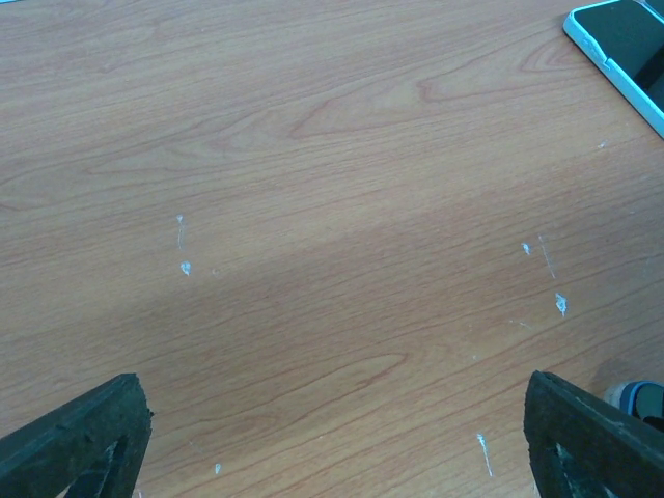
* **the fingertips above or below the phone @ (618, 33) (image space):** below
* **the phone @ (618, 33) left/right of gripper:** right
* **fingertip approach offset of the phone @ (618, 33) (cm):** 30.7
